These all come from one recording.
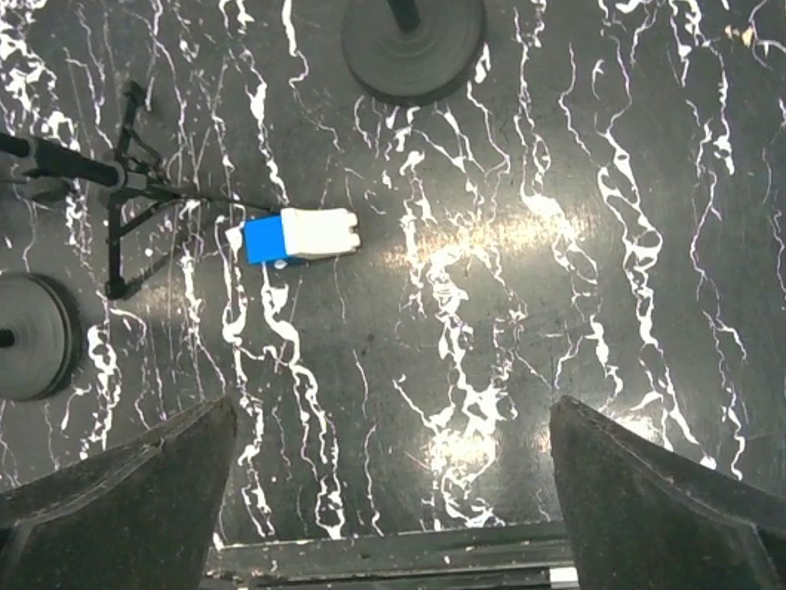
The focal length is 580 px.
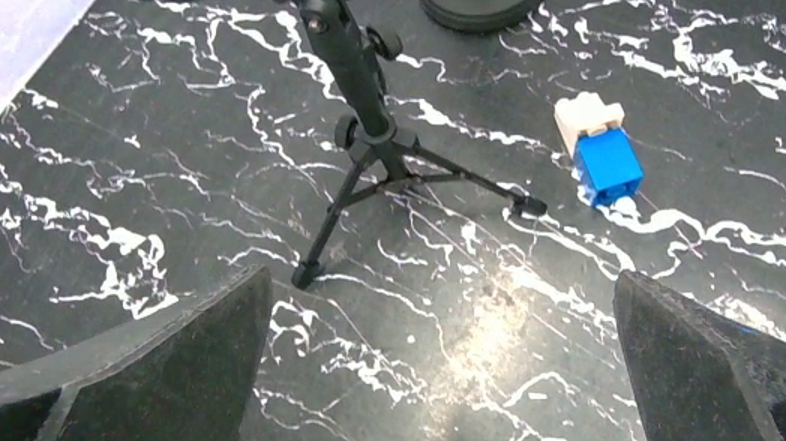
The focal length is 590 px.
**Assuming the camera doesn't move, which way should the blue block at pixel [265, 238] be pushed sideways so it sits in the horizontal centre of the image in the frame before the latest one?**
right

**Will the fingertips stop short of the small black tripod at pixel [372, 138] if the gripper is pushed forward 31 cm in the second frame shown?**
no

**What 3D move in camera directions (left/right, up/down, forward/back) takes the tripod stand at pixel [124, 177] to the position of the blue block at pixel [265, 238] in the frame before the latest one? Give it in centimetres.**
right 8.7 cm; down 3.6 cm; forward 4.0 cm

